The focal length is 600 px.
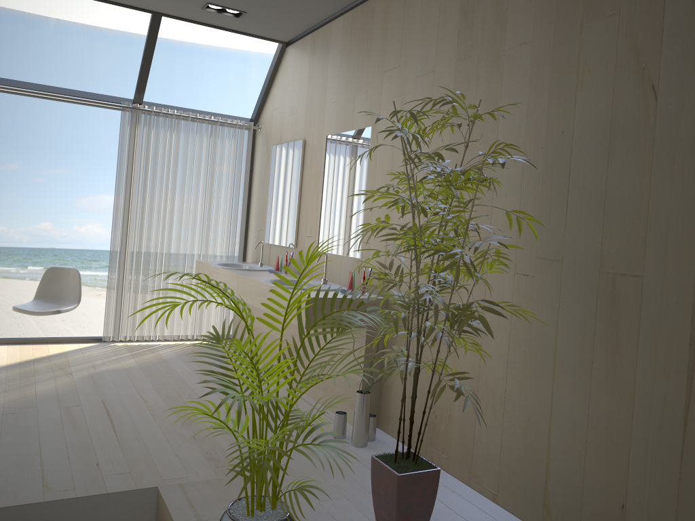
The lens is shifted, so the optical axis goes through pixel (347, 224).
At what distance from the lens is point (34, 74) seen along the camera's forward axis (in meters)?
14.0

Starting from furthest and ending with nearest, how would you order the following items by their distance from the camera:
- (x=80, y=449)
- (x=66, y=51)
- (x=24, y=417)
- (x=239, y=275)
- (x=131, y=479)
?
(x=66, y=51)
(x=239, y=275)
(x=24, y=417)
(x=80, y=449)
(x=131, y=479)

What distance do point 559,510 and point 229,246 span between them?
3960 millimetres

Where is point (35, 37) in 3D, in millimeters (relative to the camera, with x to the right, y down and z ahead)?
(-7258, -4350, 13983)

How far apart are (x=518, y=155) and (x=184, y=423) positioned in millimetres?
2319

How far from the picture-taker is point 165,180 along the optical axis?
5403 mm

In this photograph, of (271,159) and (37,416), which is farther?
(271,159)

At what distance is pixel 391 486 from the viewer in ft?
7.53

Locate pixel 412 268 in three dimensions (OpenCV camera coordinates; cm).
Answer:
(37, 25, 338)

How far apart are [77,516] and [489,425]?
70.6 inches

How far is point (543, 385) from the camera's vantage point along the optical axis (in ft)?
8.20

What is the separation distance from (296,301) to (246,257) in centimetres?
391

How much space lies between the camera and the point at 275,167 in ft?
17.3

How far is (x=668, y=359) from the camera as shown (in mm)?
2034

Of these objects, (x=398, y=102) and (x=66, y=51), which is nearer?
(x=398, y=102)

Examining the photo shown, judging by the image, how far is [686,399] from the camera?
6.47 feet

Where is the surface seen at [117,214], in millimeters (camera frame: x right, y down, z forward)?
(-1989, -90, 5186)

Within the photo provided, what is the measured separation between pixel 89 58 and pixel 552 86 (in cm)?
1428

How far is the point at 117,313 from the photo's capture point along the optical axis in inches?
206

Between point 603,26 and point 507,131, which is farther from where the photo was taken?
point 507,131

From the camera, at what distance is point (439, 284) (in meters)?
2.29

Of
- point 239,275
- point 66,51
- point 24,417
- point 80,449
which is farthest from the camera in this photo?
point 66,51

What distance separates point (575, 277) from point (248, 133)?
13.0 ft
